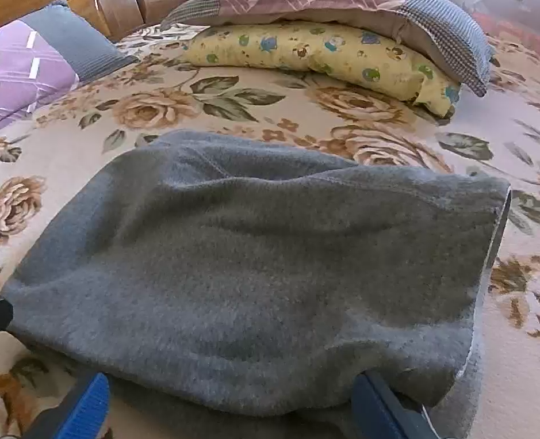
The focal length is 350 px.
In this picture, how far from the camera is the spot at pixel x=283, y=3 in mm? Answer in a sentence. The picture puts the spot at pixel x=283, y=3 at a depth of 499 mm.
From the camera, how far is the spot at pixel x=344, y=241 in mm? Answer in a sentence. The spot at pixel x=344, y=241 is at a depth of 192 mm.
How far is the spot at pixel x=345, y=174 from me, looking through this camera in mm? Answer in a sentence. In this image, the depth of the spot at pixel x=345, y=174 is roughly 208 mm.
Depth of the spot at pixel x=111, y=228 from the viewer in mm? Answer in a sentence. Judging by eye, the spot at pixel x=111, y=228 is 244 mm from the camera.
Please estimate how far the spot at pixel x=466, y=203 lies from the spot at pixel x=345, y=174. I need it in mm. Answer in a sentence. The direct distance between the spot at pixel x=466, y=203 and the spot at pixel x=345, y=174 works out to 74 mm.
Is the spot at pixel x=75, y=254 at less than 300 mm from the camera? yes
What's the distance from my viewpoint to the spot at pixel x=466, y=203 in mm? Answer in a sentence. The z-distance from the camera to the spot at pixel x=466, y=203 is 168 mm.
